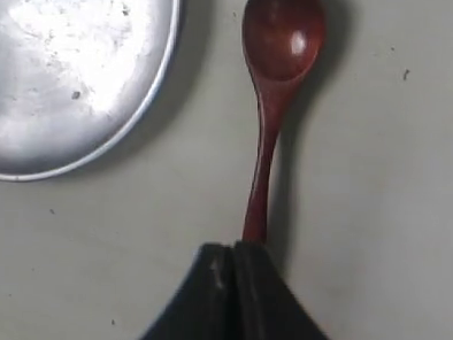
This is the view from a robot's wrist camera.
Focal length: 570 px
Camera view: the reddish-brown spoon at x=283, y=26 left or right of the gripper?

That's right.

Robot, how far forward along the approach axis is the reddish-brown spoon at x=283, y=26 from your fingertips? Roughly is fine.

About 16 centimeters.

